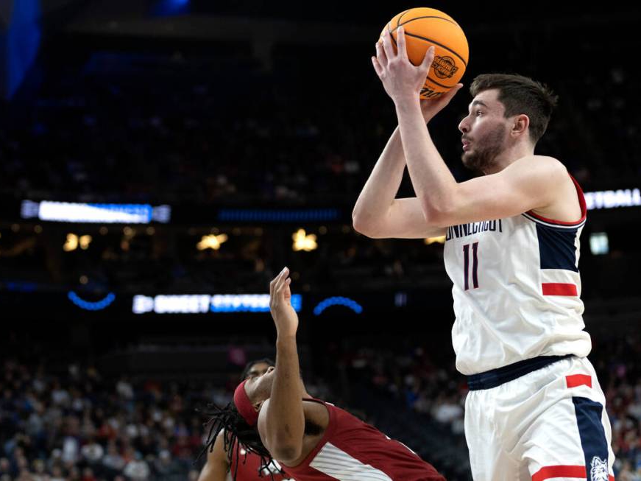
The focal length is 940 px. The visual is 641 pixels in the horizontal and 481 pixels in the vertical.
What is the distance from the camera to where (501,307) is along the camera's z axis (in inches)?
136

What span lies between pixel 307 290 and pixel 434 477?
2408 centimetres

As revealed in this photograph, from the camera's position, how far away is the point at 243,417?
409 centimetres

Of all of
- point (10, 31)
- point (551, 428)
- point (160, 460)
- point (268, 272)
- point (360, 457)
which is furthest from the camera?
point (268, 272)

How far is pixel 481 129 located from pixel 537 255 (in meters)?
0.55

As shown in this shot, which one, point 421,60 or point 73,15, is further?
point 73,15

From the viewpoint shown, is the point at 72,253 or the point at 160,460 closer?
the point at 160,460

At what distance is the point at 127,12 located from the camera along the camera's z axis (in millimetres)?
26082

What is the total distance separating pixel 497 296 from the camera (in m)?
3.48

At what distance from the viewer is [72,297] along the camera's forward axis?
26823mm

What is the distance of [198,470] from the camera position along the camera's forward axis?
18.7 m

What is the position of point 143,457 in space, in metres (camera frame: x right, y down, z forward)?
(-3.66, 4.47, 19.33)

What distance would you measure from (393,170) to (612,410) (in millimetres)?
17077

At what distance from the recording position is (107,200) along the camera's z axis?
26204mm

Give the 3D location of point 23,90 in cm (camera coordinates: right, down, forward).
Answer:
(-893, -450, 2814)

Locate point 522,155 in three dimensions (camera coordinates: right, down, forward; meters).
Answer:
(0.80, -0.34, 3.69)

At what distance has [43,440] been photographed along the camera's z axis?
63.2 ft

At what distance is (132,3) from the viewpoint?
85.2 ft

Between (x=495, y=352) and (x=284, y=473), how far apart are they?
173 cm

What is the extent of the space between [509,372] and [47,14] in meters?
23.5

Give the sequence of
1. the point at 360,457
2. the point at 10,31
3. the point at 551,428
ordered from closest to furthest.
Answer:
1. the point at 551,428
2. the point at 360,457
3. the point at 10,31

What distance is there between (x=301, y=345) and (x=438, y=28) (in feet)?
81.6

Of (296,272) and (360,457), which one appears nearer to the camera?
(360,457)
